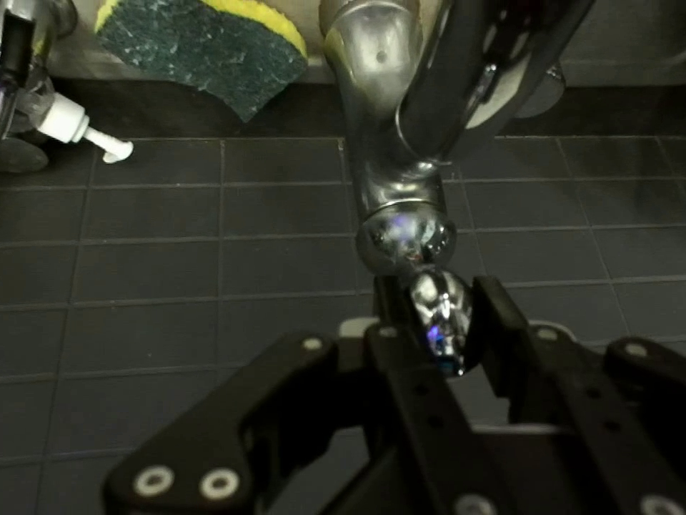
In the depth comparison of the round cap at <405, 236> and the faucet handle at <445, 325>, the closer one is the faucet handle.
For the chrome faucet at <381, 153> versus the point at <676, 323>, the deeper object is the point at <676, 323>.
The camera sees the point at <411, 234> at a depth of 0.246 m.
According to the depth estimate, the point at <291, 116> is 0.434 m from the camera.
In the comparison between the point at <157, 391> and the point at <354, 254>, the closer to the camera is the point at <157, 391>.
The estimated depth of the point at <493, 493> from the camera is 0.071 m.
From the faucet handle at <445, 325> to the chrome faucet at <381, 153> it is 0.120 m.
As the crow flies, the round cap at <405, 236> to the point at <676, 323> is 0.284 m.
